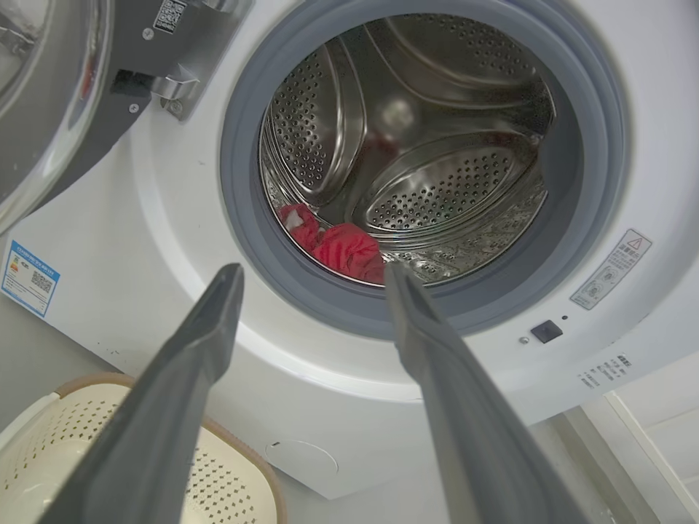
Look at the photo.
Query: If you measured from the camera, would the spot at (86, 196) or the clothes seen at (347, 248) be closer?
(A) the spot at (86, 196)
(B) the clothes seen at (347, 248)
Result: A
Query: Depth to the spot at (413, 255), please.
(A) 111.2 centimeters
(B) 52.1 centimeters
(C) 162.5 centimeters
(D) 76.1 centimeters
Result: D
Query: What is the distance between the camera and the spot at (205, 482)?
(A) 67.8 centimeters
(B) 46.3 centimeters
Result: B
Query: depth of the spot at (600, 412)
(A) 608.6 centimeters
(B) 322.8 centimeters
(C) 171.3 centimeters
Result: C
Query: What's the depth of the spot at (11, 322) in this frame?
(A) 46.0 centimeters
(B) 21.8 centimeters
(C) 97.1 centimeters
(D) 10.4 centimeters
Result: A
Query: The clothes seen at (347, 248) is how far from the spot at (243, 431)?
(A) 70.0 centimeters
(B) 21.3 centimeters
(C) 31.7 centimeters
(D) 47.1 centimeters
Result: C
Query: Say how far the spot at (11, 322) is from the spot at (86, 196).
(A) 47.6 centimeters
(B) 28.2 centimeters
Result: B
